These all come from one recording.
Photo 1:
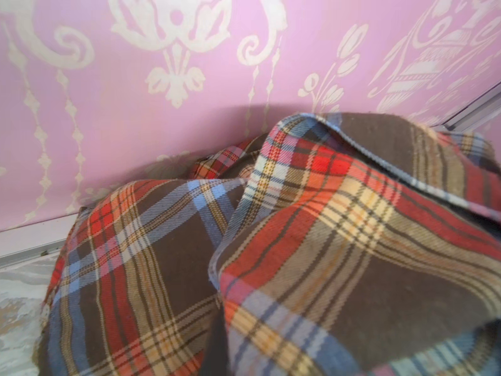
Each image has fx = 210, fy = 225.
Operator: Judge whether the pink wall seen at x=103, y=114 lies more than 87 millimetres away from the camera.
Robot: Yes.
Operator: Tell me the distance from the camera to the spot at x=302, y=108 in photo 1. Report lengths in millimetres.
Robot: 204 millimetres.
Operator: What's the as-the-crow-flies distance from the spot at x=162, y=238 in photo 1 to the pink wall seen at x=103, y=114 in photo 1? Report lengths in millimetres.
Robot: 79 millimetres.
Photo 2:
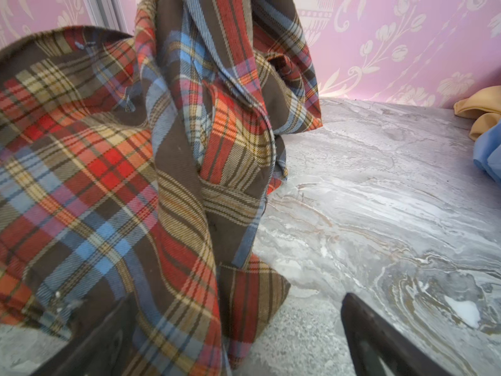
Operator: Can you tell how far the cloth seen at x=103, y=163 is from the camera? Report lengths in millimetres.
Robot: 113 millimetres.
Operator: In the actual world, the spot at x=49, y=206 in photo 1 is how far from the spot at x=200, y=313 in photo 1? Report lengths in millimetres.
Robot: 157 millimetres.
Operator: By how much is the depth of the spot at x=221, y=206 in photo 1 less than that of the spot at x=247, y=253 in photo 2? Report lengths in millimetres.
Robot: 34 millimetres.
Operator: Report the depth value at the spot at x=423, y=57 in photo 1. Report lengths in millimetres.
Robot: 222 millimetres.
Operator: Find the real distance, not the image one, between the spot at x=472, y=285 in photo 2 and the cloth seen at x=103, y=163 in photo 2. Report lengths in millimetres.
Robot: 278 millimetres.
